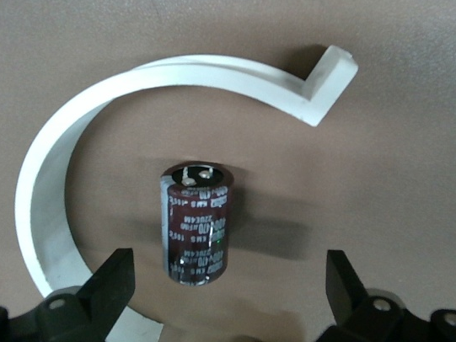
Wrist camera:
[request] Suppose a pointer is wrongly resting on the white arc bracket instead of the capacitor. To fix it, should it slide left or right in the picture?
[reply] Right.
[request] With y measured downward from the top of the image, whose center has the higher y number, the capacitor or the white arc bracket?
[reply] The white arc bracket.
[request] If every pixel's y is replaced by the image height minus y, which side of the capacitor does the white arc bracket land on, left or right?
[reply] Left.
